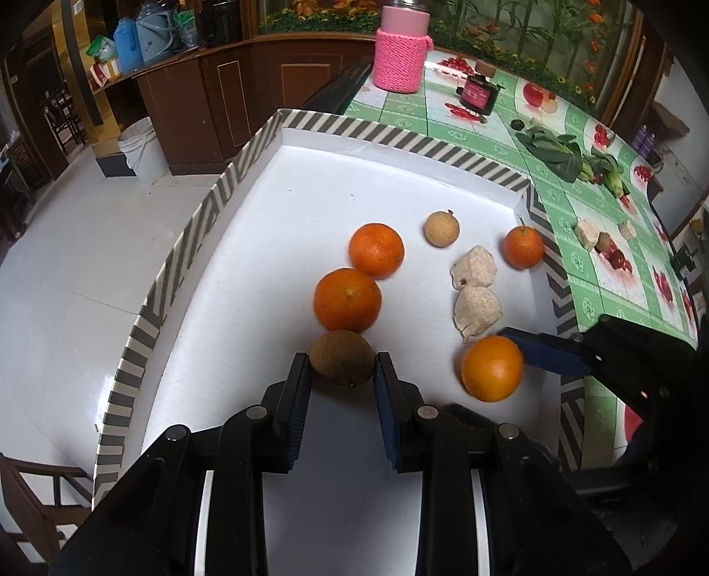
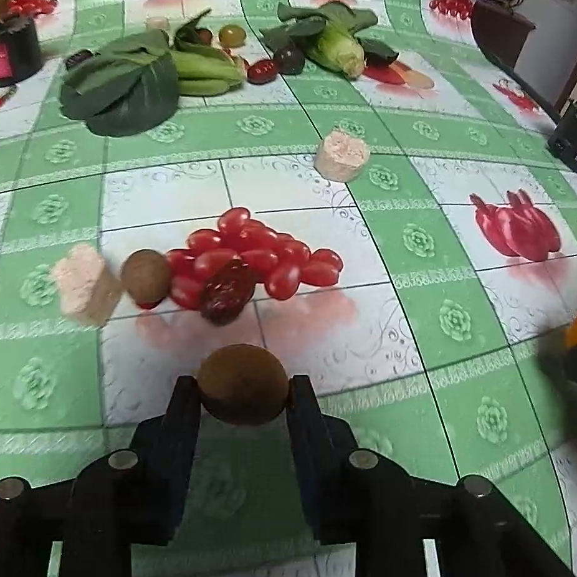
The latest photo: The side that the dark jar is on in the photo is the left.
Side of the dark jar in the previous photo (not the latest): right.
